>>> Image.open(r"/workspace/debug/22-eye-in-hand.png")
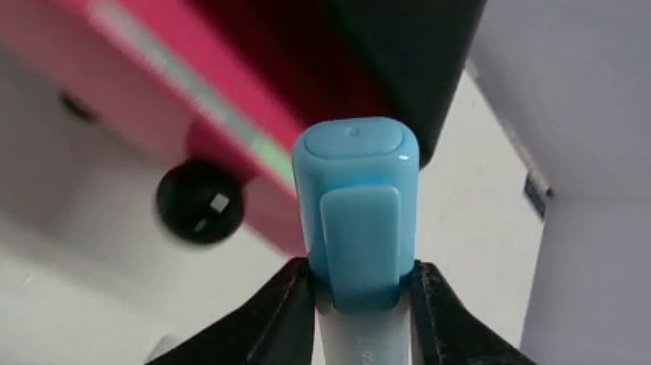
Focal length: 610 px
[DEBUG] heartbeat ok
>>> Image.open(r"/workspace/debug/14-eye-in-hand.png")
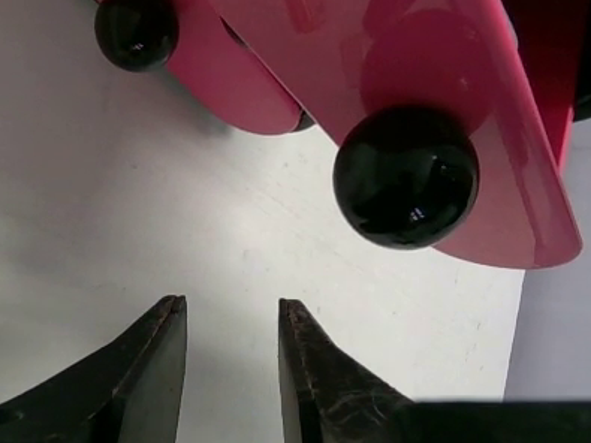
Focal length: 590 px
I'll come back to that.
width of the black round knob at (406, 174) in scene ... 0.029 meters
